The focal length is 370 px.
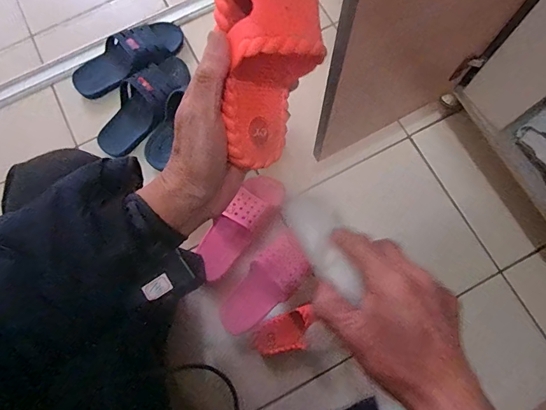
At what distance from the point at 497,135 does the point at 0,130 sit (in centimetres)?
106.9

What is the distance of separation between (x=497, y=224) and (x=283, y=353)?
516mm

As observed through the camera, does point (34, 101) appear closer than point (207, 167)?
No

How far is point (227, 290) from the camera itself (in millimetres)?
721

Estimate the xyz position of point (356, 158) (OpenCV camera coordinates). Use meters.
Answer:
(0.182, -0.101, 0.811)

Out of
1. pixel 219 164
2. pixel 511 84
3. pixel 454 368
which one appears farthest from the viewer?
pixel 511 84

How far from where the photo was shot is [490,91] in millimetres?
653

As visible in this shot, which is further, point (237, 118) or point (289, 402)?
point (289, 402)

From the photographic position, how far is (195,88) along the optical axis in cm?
28.0

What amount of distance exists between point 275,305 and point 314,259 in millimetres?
432

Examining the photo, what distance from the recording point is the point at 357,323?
26.0 cm

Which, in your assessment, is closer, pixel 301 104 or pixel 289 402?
pixel 289 402

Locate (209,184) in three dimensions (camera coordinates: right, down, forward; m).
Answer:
(-0.052, -0.016, 0.303)

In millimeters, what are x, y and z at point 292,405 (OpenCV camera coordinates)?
(36, 367, 680)

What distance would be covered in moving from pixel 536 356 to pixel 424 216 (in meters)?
0.328

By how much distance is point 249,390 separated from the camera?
68.2 cm

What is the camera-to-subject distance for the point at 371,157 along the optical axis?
81.3cm

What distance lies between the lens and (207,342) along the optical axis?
27.39 inches

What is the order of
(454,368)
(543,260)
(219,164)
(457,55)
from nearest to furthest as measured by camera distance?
(454,368) < (219,164) < (457,55) < (543,260)

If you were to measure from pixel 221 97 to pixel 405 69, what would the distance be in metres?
0.352

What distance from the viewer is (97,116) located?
0.910 m

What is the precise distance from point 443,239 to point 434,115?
0.273 m

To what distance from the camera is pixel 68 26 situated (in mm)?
959
